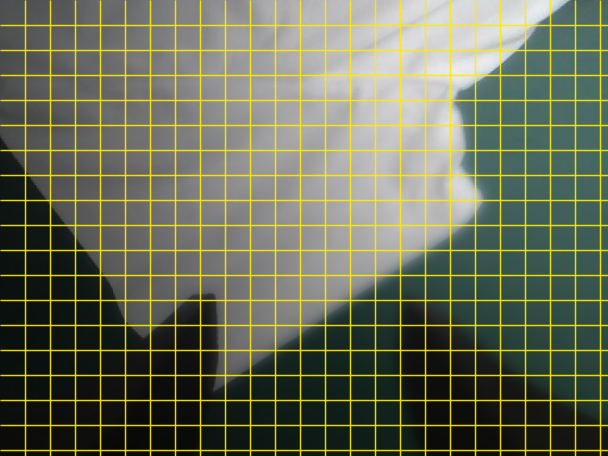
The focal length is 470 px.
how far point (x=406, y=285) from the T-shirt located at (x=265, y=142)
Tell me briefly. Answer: Close to 10.3 cm.
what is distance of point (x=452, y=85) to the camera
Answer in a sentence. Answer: That's 22.8 cm.
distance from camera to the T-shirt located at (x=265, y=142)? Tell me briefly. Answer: Somewhere near 23.6 cm.
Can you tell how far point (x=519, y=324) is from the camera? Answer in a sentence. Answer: The depth is 24.4 cm.
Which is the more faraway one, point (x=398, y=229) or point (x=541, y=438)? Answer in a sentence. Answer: Point (x=398, y=229) sits farther back.
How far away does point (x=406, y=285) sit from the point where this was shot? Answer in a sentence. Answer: Point (x=406, y=285) sits about 24.4 cm away.
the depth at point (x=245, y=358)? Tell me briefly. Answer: Looks like 25.3 cm.
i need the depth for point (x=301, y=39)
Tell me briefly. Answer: Close to 22.9 cm.
